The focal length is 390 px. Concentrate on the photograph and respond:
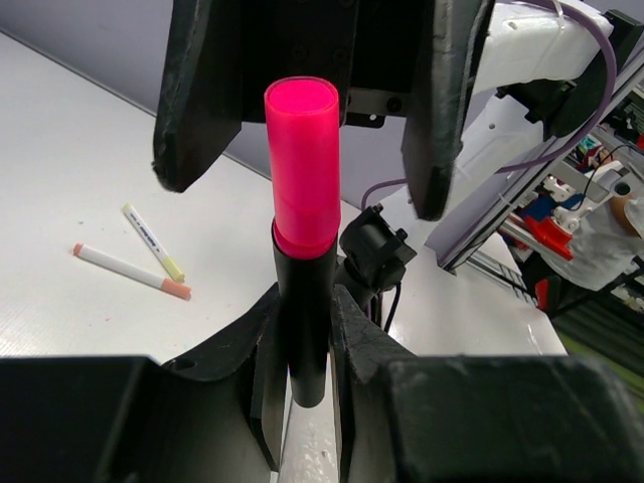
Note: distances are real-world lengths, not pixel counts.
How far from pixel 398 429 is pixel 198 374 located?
0.142 ft

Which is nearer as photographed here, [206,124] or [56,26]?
[206,124]

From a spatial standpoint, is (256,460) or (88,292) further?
(88,292)

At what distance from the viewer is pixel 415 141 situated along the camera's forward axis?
102 millimetres

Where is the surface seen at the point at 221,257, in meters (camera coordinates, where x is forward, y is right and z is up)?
(0.512, -0.134, -0.013)

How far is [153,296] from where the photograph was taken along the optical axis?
413 millimetres

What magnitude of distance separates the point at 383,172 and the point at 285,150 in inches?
28.02

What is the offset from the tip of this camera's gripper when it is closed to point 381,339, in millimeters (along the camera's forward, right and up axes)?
(-59, 19, -5)

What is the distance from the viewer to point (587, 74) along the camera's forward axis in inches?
14.64

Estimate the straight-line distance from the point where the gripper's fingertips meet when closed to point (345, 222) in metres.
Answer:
0.602

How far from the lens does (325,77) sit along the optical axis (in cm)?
14.6

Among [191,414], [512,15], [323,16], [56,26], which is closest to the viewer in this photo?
[191,414]

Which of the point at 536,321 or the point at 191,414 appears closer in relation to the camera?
the point at 191,414

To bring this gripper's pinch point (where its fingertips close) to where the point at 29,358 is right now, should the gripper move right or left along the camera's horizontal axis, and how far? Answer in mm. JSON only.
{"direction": "left", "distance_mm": 21}

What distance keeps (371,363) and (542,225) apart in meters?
1.536

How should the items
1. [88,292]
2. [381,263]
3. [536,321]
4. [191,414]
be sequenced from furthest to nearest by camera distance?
1. [536,321]
2. [381,263]
3. [88,292]
4. [191,414]

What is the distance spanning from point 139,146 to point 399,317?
48.2 cm

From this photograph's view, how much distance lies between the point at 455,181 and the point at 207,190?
0.363m

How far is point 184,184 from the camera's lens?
85 millimetres

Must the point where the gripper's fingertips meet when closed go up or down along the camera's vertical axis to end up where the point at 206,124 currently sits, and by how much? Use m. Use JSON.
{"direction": "up", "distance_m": 0.046}

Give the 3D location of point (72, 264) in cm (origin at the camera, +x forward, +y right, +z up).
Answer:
(39.0, -25.2, -1.7)

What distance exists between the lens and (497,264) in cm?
105.6

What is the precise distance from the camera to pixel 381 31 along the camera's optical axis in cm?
14.9

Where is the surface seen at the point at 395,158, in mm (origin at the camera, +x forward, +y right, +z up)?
(750, 135, 169)

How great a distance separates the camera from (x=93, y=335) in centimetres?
34.9

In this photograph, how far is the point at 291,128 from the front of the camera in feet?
0.243

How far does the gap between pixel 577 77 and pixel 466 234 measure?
0.458 meters
